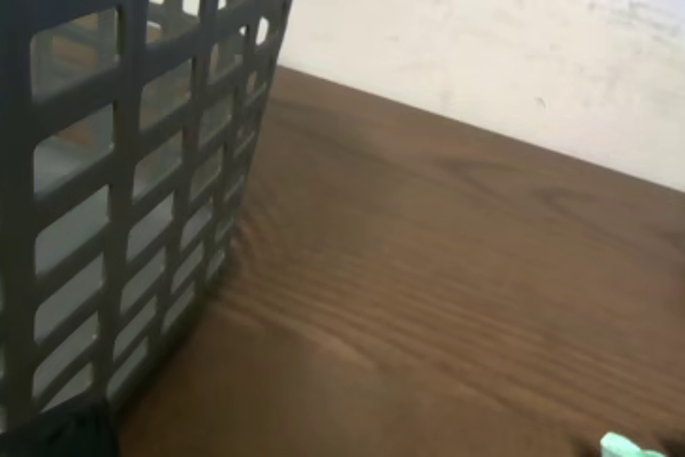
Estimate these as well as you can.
Measured from the camera, the grey basket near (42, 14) is 10.9 centimeters away.
To face the grey basket head-on, the hand should translate 6.4 centimeters left and 5.6 centimeters up.
